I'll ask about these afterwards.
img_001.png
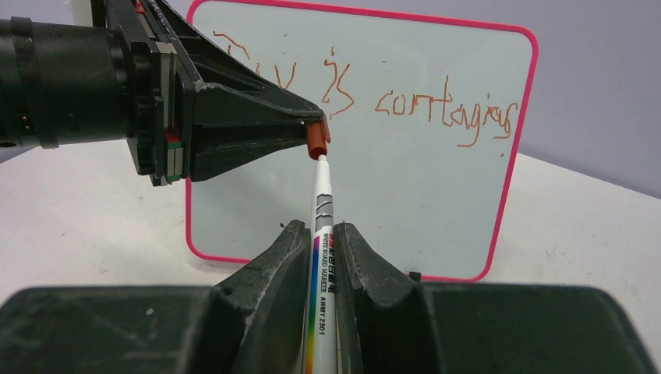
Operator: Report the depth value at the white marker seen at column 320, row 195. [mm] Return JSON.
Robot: {"answer_mm": 159}
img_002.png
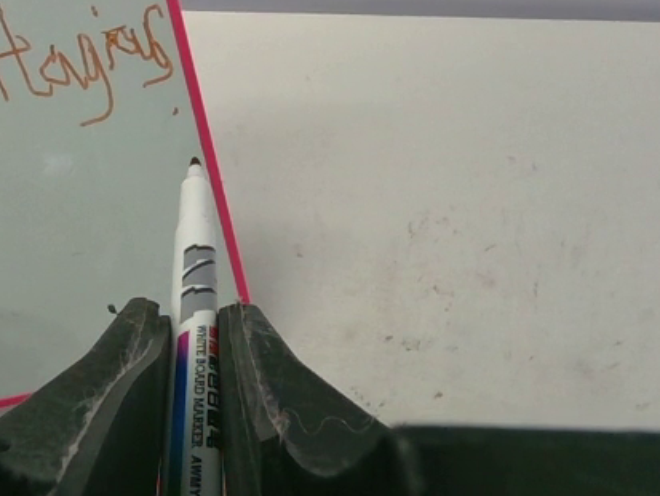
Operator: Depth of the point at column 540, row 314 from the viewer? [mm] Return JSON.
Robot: {"answer_mm": 462}
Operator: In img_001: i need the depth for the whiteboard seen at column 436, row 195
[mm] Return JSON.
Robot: {"answer_mm": 373}
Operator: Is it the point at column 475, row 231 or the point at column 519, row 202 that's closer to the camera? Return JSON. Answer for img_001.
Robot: {"answer": "point at column 475, row 231"}
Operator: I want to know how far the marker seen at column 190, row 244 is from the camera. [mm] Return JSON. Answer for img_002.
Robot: {"answer_mm": 151}
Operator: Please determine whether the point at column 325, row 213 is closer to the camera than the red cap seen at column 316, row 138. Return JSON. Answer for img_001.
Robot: {"answer": true}
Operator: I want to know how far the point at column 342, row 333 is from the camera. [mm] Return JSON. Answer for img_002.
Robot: {"answer_mm": 456}
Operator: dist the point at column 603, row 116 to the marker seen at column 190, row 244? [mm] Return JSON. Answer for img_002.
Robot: {"answer_mm": 485}
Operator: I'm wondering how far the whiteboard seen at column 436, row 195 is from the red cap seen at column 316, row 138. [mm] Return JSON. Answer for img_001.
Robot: {"answer_mm": 215}
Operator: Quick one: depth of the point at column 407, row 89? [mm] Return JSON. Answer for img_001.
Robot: {"answer_mm": 348}
